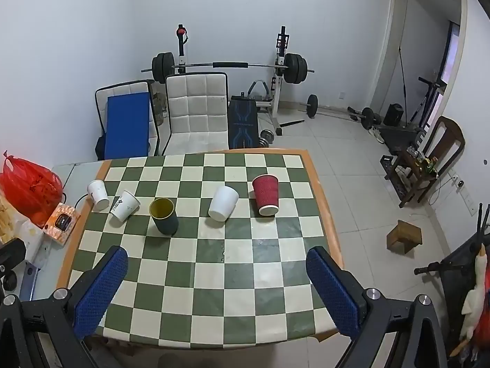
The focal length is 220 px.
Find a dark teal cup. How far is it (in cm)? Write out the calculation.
Pixel: (161, 209)
Opposite edges: (158, 197), (169, 235)
Apparent size = sqrt((169 - 158)^2 + (235 - 197)^2) = 40 px
Actual size: about 11.5 cm
Distance = focal length * actual size / apparent size = 220 * 11.5 / 40 = 63.2 cm
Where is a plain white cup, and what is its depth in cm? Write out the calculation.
Pixel: (225, 198)
Opposite edges: (215, 220), (230, 187)
Apparent size = sqrt((230 - 215)^2 + (220 - 187)^2) = 36 px
Actual size: about 10.7 cm
Distance = focal length * actual size / apparent size = 220 * 10.7 / 36 = 65.4 cm
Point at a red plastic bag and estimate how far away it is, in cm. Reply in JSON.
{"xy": [40, 193], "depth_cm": 59.6}
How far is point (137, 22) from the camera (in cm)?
163.3
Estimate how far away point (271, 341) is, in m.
0.416
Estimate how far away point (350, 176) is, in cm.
175.9
